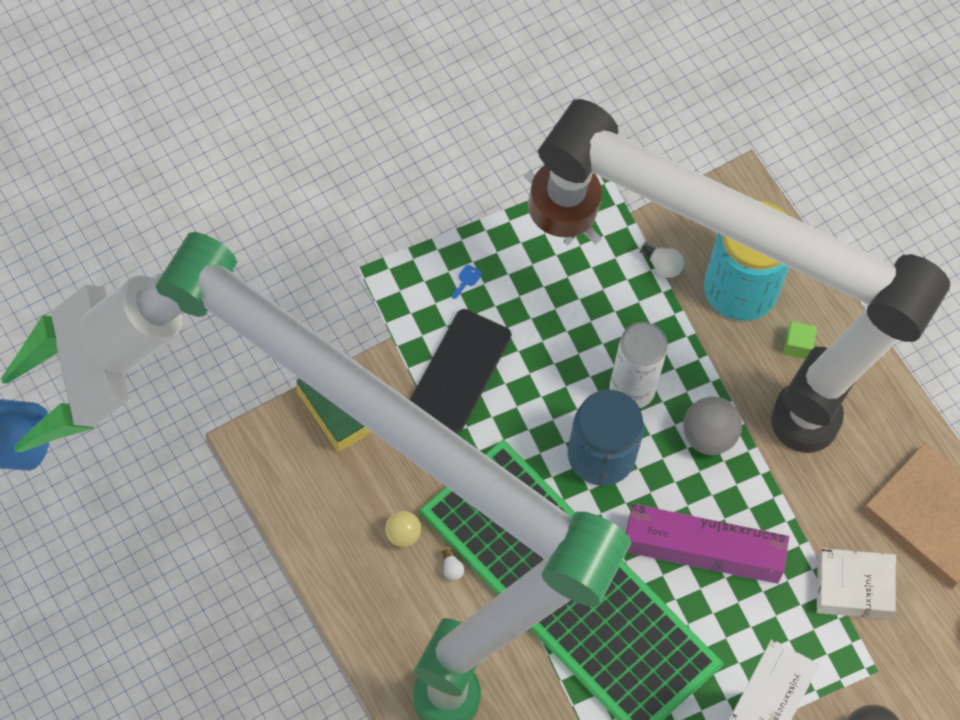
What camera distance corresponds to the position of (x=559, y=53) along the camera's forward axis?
12.479 feet

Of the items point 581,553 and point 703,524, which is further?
point 703,524

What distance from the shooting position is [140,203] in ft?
12.034

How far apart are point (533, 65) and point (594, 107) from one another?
1.210 metres

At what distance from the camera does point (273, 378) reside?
3.564 m

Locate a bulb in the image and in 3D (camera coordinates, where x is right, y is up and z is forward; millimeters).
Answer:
(452, 565), at (-31, -229, 2747)

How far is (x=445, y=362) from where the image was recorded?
9.386 feet

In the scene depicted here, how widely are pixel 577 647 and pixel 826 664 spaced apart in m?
0.279

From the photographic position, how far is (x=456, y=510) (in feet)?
9.117

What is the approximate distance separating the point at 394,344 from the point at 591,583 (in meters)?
0.840

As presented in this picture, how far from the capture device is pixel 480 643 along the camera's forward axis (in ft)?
7.868

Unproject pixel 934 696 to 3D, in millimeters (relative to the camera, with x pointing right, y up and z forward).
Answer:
(504, -373, 2735)

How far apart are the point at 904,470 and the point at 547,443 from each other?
16.08 inches

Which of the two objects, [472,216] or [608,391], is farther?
[472,216]

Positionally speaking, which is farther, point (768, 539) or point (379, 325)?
point (379, 325)

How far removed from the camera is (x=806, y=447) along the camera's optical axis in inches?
111.27

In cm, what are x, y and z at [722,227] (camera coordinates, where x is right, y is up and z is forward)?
(25.0, 13.7, 254.3)

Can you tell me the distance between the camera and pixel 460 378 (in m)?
2.854
